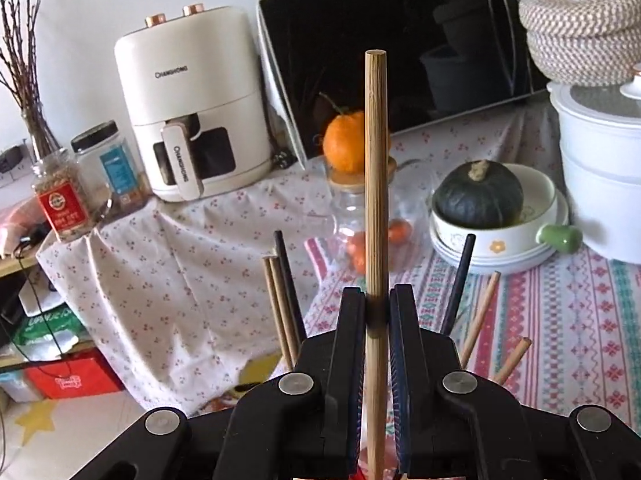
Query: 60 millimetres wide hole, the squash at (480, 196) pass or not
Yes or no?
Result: No.
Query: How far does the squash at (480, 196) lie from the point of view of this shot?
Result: 471 millimetres.
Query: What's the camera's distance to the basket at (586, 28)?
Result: 398 millimetres.
